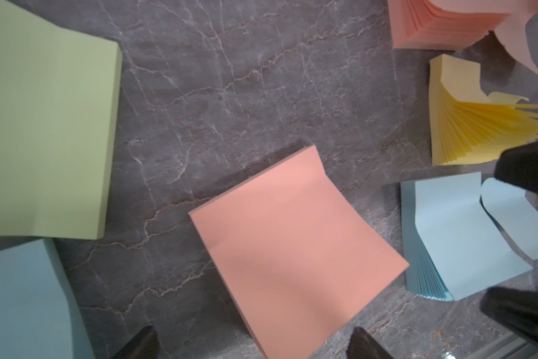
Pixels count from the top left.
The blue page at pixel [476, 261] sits 6.6 inches from the gripper's fingertips.
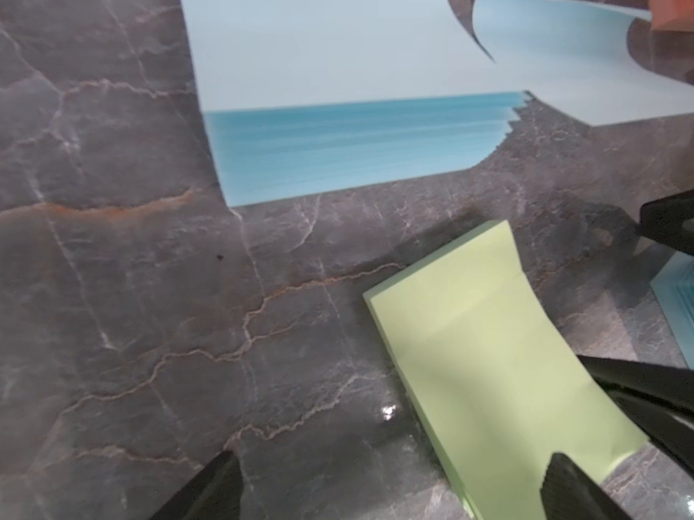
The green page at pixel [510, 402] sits 1.6 inches from the gripper's fingertips.
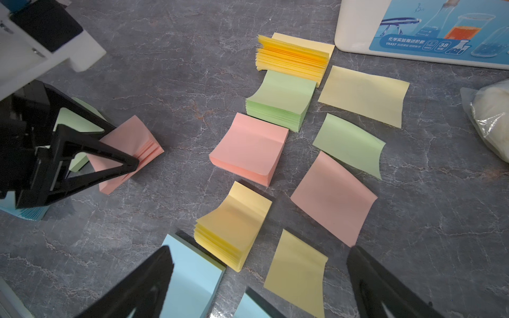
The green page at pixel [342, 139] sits 7.2 inches from the gripper's fingertips.
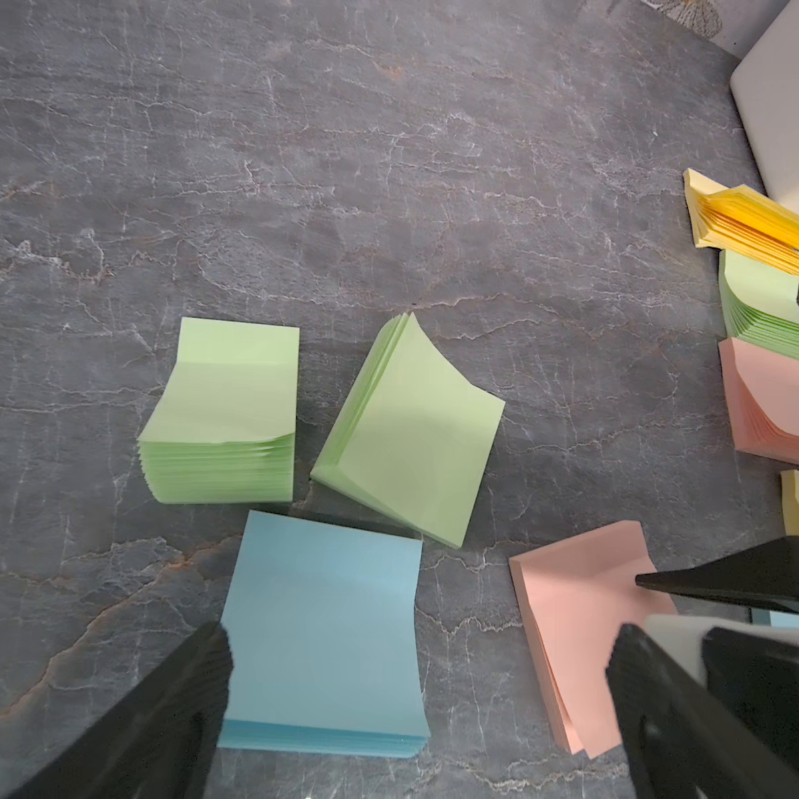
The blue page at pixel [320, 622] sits 3.5 inches from the gripper's fingertips.
